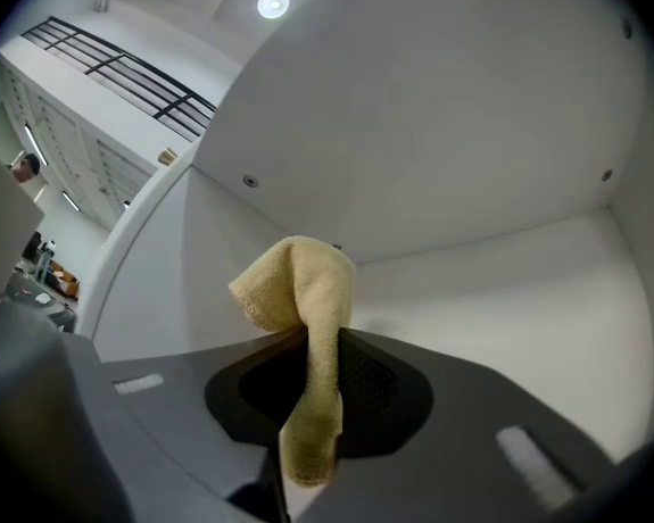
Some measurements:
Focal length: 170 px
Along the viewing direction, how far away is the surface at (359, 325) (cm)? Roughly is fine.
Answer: 21 centimetres
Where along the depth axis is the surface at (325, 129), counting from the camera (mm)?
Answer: 88 millimetres
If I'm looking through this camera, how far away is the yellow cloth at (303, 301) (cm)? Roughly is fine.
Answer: 10 centimetres
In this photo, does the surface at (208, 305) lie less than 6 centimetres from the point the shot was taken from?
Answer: no
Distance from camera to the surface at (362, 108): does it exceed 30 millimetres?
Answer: yes
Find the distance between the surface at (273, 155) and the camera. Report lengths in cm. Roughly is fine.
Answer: 11 centimetres
